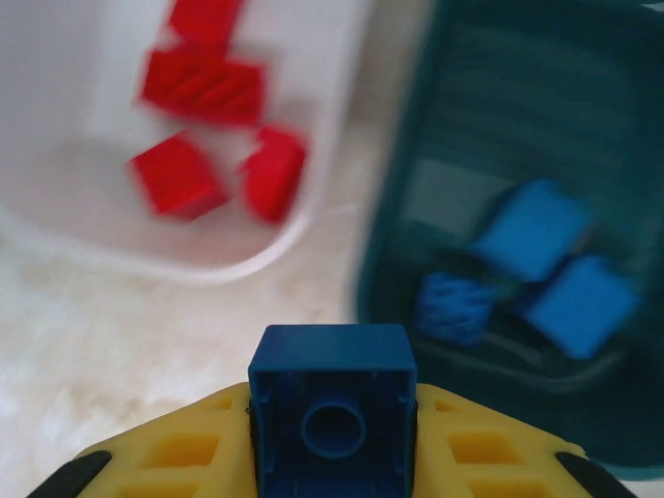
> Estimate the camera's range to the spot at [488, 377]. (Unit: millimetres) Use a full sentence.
The spot at [488, 377] is at a depth of 215 millimetres.
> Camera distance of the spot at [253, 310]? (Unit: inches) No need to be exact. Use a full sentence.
Relative to the camera, the spot at [253, 310] sits at a depth of 9 inches.
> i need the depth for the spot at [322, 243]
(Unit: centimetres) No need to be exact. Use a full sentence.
The estimated depth of the spot at [322, 243] from the camera is 23 centimetres.
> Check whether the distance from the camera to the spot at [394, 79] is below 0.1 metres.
nope
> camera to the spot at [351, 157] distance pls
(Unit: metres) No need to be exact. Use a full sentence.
In this image, the depth of the spot at [351, 157] is roughly 0.23 metres.
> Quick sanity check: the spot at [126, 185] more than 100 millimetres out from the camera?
yep
